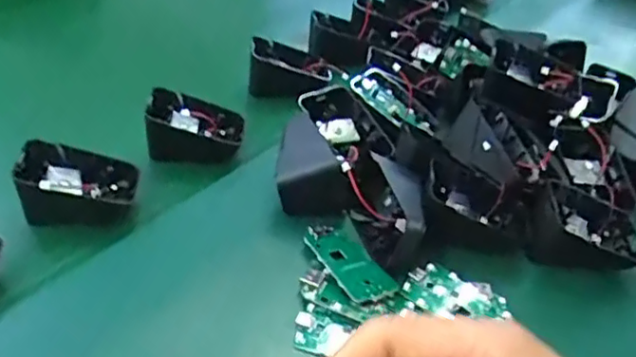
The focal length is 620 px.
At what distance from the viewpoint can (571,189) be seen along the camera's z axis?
1.252 ft

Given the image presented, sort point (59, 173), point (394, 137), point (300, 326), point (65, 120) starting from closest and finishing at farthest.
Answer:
1. point (300, 326)
2. point (59, 173)
3. point (394, 137)
4. point (65, 120)

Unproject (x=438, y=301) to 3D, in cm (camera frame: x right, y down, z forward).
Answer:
(6.7, 6.8, 34.4)

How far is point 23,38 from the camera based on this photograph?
0.799m

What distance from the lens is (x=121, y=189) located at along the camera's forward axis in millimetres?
396

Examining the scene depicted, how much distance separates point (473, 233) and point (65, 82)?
25.98 inches

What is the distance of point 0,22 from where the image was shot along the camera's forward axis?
78.3cm

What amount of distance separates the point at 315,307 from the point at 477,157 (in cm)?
14.3

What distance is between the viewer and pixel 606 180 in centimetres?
42.6

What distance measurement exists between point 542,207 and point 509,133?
0.213 feet

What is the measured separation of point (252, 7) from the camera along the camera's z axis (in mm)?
989

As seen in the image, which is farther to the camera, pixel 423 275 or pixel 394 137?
pixel 394 137

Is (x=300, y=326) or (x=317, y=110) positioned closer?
(x=300, y=326)

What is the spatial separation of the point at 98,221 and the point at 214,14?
0.592m

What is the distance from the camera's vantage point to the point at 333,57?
0.597 m

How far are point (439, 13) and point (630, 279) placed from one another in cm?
37.2

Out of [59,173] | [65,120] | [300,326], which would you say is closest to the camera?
[300,326]

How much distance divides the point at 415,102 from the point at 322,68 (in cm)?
9.4

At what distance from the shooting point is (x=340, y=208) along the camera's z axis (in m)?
0.398

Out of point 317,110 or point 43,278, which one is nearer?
point 43,278

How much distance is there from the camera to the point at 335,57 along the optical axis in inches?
23.47

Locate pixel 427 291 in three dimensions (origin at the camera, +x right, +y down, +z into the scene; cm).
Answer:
(6.2, 6.4, 34.9)

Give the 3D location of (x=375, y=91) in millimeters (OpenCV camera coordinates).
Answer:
(43, -66, 466)
